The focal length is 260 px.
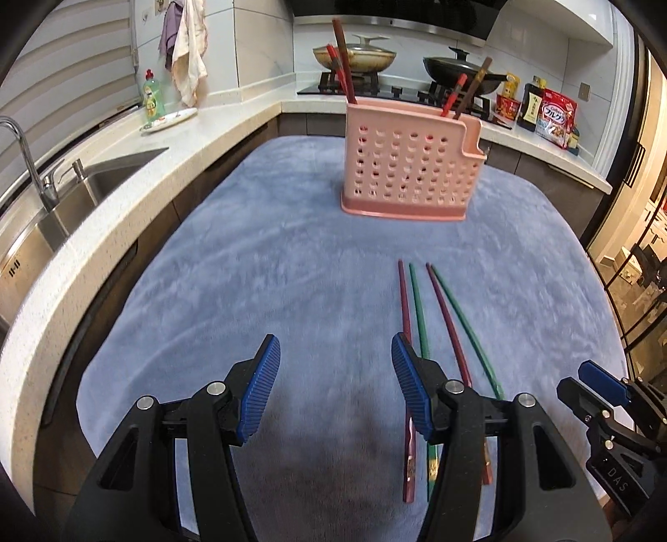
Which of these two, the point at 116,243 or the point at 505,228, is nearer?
the point at 116,243

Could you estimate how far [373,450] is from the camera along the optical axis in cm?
15.4

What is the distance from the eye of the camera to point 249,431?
6.8 cm

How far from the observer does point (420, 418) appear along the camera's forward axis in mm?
71

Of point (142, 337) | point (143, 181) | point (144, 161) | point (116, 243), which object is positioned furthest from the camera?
point (144, 161)

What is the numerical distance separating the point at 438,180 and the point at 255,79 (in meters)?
0.807

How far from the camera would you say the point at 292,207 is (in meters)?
0.339

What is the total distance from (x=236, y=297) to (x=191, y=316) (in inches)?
2.01

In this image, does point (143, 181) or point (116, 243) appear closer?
point (116, 243)

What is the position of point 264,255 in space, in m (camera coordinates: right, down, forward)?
(-0.077, -0.017, 0.278)

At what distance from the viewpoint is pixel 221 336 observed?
0.211m

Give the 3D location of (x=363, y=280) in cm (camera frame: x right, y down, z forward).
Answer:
(2.9, 1.0, 25.9)

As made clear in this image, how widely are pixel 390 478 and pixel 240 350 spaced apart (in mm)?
161

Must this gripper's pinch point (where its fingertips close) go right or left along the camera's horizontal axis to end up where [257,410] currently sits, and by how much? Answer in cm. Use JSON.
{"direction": "left", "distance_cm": 2.7}

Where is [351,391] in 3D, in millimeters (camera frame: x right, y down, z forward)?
(14, 95, 186)

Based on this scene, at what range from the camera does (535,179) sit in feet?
2.141

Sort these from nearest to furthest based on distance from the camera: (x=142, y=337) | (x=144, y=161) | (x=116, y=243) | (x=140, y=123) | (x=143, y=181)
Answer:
(x=142, y=337) < (x=116, y=243) < (x=143, y=181) < (x=144, y=161) < (x=140, y=123)

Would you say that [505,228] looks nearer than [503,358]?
No

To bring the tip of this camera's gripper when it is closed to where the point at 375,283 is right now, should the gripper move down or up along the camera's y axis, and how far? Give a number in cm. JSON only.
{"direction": "up", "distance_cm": 2.2}

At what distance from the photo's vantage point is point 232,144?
46.9cm

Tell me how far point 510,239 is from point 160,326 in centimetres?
46.4

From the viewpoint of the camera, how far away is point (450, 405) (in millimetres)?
68

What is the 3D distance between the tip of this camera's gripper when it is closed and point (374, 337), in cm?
9.8

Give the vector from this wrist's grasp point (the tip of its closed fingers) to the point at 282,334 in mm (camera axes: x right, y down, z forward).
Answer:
(-45, 21, 86)

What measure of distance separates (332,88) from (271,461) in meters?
1.003

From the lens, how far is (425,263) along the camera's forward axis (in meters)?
0.280

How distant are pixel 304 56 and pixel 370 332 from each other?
1342 millimetres
